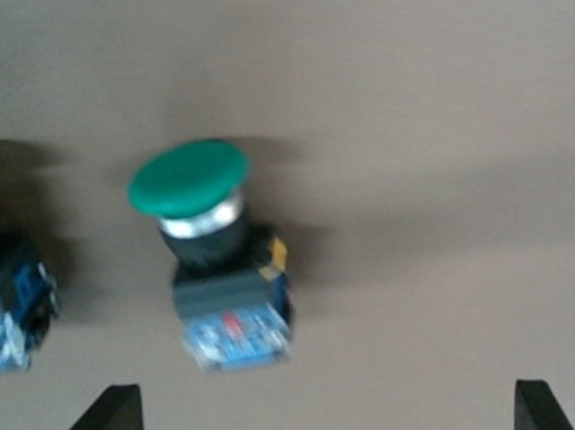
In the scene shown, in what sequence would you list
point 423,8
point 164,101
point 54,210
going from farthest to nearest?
point 54,210 → point 164,101 → point 423,8

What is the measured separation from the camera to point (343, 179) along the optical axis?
0.752 ft

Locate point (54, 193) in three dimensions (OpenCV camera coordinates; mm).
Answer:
(-83, -8, 241)

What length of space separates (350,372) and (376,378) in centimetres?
1.2

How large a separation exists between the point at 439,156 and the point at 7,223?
161mm

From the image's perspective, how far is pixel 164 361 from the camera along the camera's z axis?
0.912 ft

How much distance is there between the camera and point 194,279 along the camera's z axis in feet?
0.72

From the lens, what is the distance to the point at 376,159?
22.4 cm

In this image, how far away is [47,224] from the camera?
0.813 feet

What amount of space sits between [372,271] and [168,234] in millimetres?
82

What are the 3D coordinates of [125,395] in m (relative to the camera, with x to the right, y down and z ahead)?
(-0.036, 0.040, 0.152)

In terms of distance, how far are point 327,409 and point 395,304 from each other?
0.210ft

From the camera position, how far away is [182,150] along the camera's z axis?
22.3cm

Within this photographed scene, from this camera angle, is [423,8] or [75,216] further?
[75,216]

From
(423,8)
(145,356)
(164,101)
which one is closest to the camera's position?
(423,8)

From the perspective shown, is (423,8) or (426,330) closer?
(423,8)

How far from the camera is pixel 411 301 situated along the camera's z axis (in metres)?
0.26

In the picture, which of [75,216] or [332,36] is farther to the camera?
[75,216]

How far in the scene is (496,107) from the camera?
21.1 centimetres

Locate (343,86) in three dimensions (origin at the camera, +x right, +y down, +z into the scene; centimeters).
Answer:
(1.9, -4.4, 21.1)

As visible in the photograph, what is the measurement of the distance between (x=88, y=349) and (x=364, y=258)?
4.77 inches

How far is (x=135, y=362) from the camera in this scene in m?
0.28

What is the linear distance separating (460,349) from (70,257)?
161 mm
